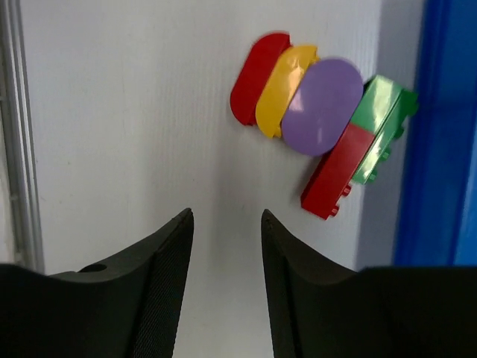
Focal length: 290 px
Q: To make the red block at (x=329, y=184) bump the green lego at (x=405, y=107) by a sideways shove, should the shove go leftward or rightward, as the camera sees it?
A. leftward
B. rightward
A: B.
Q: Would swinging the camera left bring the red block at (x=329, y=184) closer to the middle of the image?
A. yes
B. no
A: B.
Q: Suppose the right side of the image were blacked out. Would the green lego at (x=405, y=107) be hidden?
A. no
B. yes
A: B.
